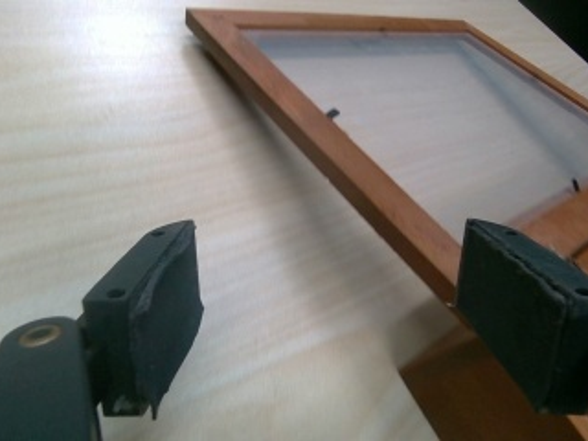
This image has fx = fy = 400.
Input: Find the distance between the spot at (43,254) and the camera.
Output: 13 cm
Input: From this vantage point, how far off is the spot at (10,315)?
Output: 11 cm
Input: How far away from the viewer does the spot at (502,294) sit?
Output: 8 cm
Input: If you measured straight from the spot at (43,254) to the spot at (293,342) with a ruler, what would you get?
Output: 9 cm
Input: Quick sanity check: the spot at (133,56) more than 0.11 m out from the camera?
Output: yes
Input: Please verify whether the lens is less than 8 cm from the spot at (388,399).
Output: no
